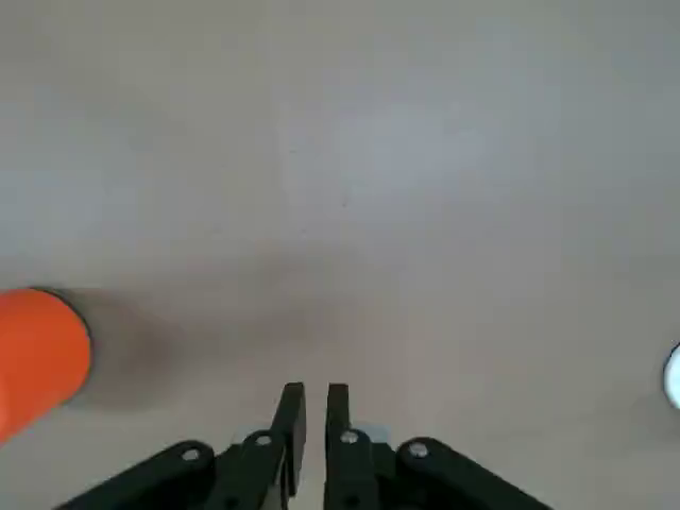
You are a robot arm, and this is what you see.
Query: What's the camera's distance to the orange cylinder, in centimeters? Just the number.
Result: 50.8
